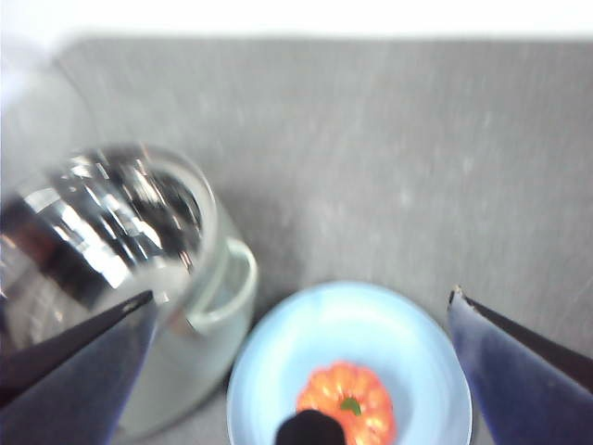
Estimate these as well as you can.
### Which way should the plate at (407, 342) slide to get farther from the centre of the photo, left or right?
right

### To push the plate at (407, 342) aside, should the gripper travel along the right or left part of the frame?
right

